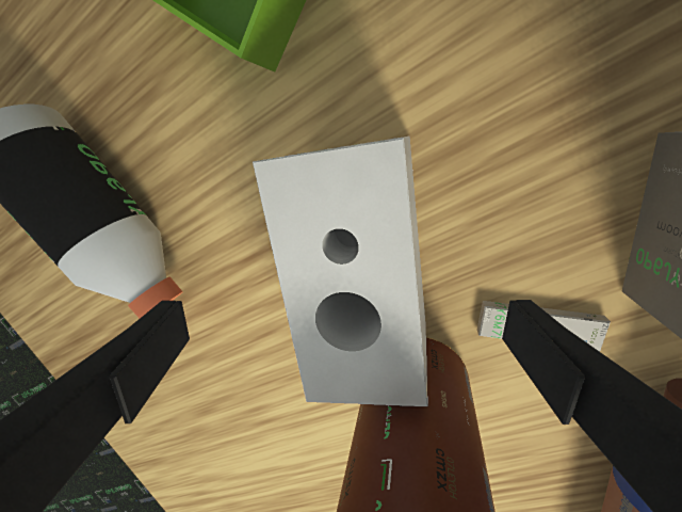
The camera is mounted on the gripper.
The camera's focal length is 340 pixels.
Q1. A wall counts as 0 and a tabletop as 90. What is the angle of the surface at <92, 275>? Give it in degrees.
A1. 59

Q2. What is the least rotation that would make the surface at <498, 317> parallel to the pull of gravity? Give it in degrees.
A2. 90

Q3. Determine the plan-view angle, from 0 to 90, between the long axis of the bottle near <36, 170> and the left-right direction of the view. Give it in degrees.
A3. 52

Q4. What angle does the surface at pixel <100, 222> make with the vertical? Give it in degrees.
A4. 33

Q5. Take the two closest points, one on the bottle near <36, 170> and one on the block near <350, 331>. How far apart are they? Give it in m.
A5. 0.10

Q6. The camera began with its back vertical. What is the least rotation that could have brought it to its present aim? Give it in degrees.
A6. 67

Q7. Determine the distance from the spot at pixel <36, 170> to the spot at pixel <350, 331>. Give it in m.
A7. 0.19

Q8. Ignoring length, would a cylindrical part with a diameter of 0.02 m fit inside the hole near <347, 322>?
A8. yes

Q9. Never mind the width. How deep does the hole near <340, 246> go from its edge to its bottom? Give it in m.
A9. 0.02

